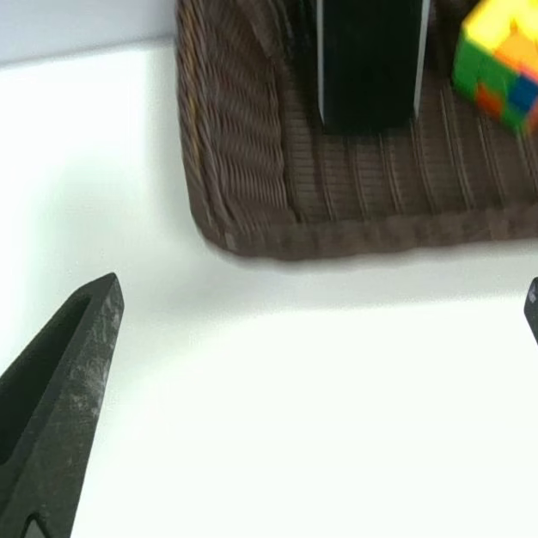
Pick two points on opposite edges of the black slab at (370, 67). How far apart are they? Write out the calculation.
Real size ≈ 6.1 cm
Edges: (316, 67), (422, 67)
Apparent size = 422 − 316 = 106 px
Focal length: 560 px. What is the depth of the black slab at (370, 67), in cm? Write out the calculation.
Distance from the camera = focal length × real size ÷ apparent size = 560 × 6.1 ÷ 106 = 32.2 cm
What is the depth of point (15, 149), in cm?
42.5
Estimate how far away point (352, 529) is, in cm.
33.5
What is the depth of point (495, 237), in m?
0.253
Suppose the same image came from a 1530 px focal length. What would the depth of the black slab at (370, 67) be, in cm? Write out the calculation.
Distance from the camera = focal length × real size ÷ apparent size = 1530 × 6.1 ÷ 106 = 88.0 cm
